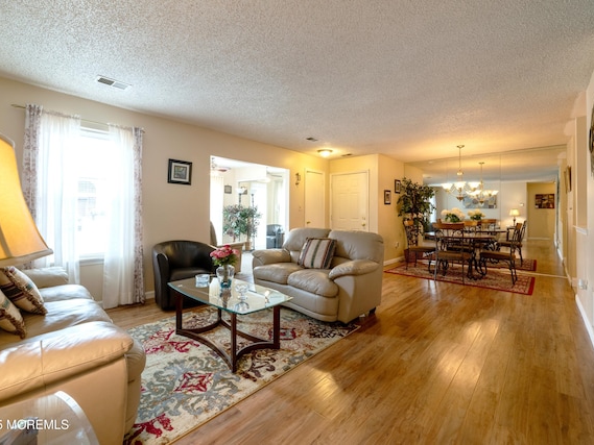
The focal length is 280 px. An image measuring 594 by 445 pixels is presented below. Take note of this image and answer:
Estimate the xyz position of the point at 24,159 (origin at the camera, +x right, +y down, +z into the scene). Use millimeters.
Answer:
(-2885, -664, 2932)

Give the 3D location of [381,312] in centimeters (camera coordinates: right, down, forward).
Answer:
(104, 110, 337)

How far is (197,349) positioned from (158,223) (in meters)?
2.23

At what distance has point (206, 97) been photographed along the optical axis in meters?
3.25

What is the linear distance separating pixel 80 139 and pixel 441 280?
579 cm

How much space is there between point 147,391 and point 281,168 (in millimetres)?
4531

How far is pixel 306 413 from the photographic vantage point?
5.43ft

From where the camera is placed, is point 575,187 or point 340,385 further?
point 575,187

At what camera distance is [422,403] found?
1.75 metres

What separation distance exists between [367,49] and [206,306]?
333 cm

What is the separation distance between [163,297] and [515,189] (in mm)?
8340

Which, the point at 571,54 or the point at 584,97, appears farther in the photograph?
the point at 584,97

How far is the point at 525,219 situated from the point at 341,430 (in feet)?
27.2

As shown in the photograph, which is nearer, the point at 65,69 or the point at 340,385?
the point at 340,385

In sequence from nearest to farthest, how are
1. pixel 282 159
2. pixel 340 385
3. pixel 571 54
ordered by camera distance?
pixel 340 385
pixel 571 54
pixel 282 159

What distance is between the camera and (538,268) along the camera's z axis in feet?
18.7

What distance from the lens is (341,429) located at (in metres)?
1.53

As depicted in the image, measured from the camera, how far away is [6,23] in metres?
2.01

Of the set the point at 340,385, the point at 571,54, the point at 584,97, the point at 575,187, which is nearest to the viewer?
the point at 340,385

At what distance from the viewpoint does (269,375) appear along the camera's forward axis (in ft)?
6.64

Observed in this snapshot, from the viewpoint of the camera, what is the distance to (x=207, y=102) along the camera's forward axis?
11.2 feet

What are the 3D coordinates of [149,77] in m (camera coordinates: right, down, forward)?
(-1.48, -1.46, 2.78)

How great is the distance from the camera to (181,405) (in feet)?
5.59
